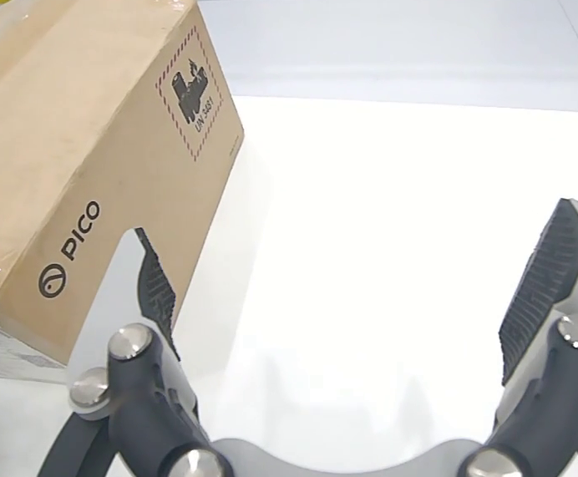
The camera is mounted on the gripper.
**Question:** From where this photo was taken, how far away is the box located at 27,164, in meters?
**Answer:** 0.262

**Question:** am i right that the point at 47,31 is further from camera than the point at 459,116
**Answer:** nope

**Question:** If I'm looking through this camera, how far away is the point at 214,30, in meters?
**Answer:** 1.905

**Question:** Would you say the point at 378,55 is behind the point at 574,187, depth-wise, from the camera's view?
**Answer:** yep

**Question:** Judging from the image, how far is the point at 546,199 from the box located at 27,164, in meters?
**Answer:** 0.414

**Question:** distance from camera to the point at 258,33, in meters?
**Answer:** 1.823

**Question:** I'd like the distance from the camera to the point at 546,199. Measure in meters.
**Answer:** 0.362

